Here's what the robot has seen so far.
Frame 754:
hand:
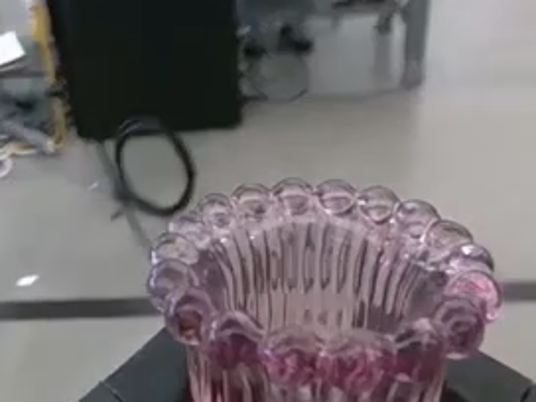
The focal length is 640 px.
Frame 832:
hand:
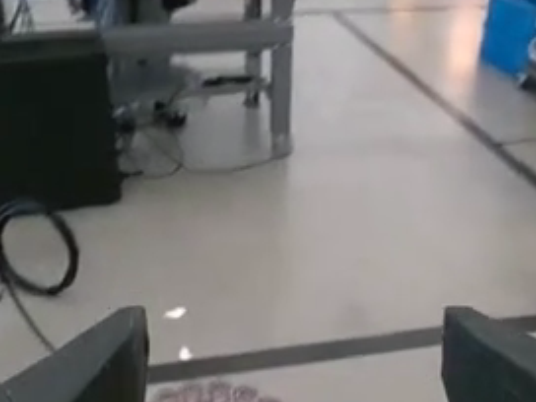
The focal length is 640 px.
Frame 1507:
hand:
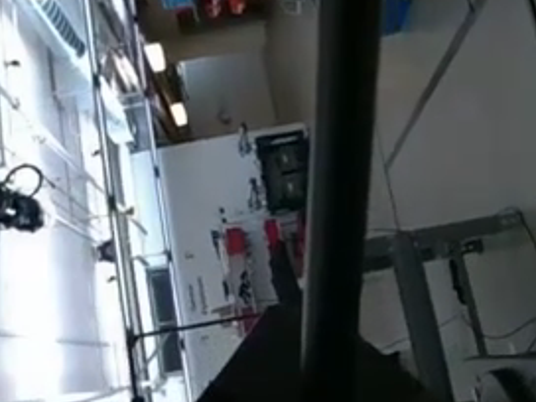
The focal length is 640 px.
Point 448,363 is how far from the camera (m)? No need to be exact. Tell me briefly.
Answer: Point 448,363 lies at roughly 3.0 m from the camera.
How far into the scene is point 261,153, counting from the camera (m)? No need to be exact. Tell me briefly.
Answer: The distance from the camera to point 261,153 is 5.5 m.
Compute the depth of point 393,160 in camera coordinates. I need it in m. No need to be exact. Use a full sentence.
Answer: Seen from the camera, point 393,160 lies at a depth of 4.7 m.
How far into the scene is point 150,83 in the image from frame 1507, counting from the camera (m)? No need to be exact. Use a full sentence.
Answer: The camera depth at point 150,83 in the image from frame 1507 is 5.0 m.
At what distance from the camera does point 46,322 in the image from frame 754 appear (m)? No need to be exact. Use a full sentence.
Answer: Point 46,322 in the image from frame 754 appears at a camera distance of 1.6 m.
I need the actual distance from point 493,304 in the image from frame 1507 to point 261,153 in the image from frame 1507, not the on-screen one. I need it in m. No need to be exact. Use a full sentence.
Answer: Point 493,304 in the image from frame 1507 and point 261,153 in the image from frame 1507 are 2.8 m apart.
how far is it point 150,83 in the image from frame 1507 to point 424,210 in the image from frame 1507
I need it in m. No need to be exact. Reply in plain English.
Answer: Straight-line distance, point 150,83 in the image from frame 1507 to point 424,210 in the image from frame 1507: 2.3 m.
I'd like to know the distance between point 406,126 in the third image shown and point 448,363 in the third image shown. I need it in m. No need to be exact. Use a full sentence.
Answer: The 3D distance between point 406,126 in the third image shown and point 448,363 in the third image shown comes to 1.8 m.
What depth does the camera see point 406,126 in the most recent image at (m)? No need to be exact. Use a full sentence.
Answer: Relative to the camera, point 406,126 in the most recent image sits at a depth of 4.3 m.
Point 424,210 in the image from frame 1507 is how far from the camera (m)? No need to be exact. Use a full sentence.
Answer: Along the camera's viewing axis, point 424,210 in the image from frame 1507 is 4.2 m out.
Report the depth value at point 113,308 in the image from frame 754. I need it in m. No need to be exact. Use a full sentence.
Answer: The photo places point 113,308 in the image from frame 754 at a depth of 1.6 m.
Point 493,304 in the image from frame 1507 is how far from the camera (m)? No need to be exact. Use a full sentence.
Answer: The distance from the camera to point 493,304 in the image from frame 1507 is 3.2 m.
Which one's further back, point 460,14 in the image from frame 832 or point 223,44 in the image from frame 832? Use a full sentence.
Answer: Depth comparison of point 460,14 in the image from frame 832 and point 223,44 in the image from frame 832: the farther is point 460,14 in the image from frame 832.
